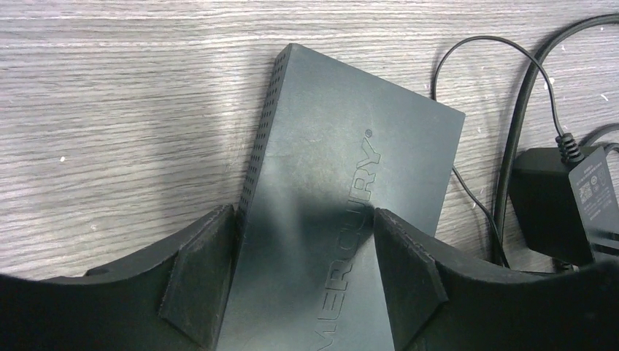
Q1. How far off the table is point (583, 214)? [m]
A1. 0.043 m

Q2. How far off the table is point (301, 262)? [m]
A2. 0.025 m

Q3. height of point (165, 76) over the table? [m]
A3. 0.000 m

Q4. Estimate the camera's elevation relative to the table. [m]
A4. 0.153 m

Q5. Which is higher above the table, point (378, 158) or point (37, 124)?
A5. Point (378, 158)

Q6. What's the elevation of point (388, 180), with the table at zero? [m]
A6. 0.026 m

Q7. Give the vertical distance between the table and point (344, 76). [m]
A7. 0.026 m

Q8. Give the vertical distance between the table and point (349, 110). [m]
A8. 0.026 m

